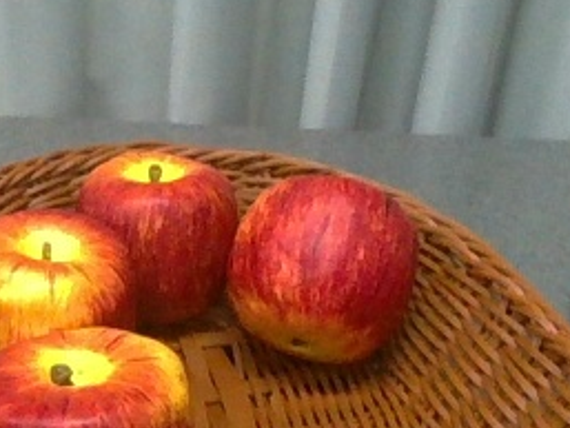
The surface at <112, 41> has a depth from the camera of 67.1 cm.
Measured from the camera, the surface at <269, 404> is 34.4 cm away.
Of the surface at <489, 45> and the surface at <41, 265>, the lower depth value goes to the surface at <41, 265>.
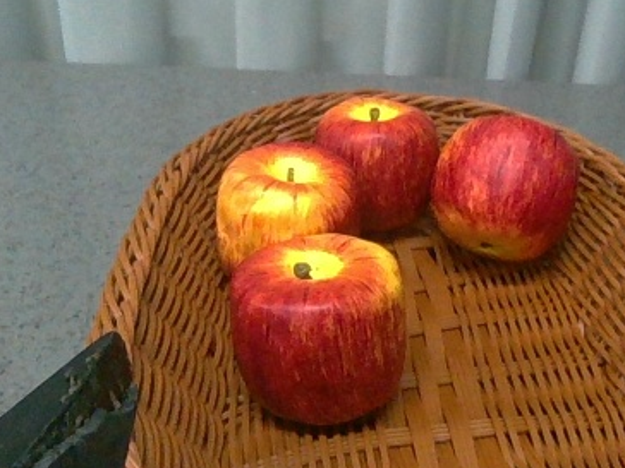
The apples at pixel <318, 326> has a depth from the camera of 23.5 cm.
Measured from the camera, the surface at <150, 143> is 50.8 cm away.
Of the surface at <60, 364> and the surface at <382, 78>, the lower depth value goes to the surface at <60, 364>.
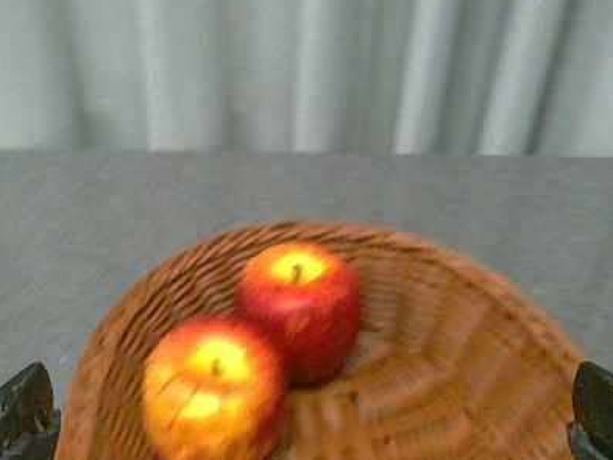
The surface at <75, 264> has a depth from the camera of 44.5 cm.
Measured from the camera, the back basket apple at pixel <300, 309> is 30.8 cm away.
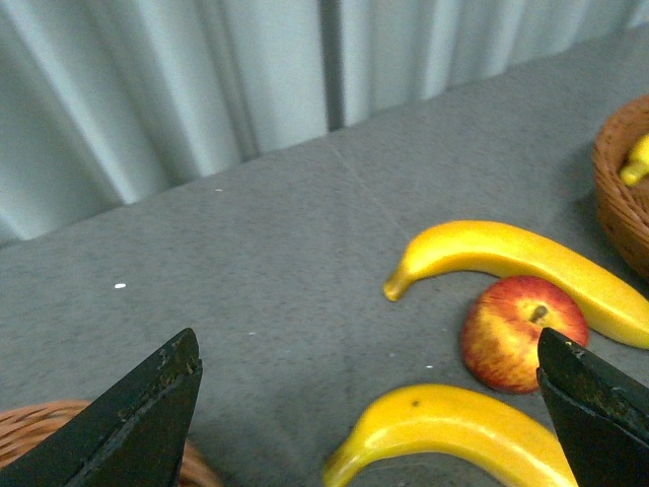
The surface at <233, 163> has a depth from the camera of 45.2 cm.
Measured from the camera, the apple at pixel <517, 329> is 23.7 cm away.
